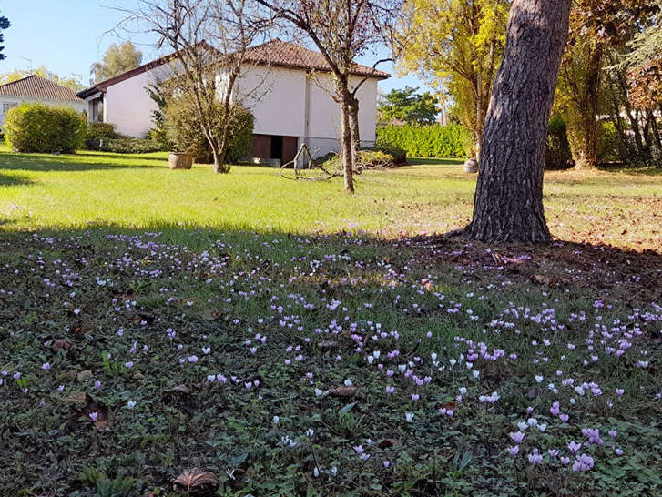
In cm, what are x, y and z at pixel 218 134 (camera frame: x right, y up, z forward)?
(-465, 471, 2234)

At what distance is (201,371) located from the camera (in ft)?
9.80

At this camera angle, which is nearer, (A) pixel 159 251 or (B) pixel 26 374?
(B) pixel 26 374

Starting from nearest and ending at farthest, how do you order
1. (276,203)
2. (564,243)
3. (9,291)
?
1. (9,291)
2. (564,243)
3. (276,203)

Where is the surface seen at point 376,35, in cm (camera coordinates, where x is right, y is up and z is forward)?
(106, 501, 1275)

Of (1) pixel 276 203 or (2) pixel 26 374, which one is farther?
(1) pixel 276 203

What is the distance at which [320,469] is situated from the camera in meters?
2.12

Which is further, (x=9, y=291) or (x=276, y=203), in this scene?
(x=276, y=203)

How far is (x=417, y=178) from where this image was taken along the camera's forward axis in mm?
21268

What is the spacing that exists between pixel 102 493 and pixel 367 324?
2.16 meters

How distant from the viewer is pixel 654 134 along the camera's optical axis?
25964mm

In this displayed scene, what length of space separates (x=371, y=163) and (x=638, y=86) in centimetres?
1215

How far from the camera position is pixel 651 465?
2.26m

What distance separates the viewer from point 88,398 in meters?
2.57

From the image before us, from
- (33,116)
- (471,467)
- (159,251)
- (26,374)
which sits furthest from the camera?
(33,116)

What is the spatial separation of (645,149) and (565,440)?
28870mm

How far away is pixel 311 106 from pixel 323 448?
3384cm

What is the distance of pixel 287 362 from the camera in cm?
313

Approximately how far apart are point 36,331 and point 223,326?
1.16 meters

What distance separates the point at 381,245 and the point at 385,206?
14.5 feet

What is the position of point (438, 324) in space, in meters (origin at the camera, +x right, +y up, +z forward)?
(0.74, -0.52, 3.85)

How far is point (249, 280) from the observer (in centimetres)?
483

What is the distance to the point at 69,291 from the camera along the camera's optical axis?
4.31 metres
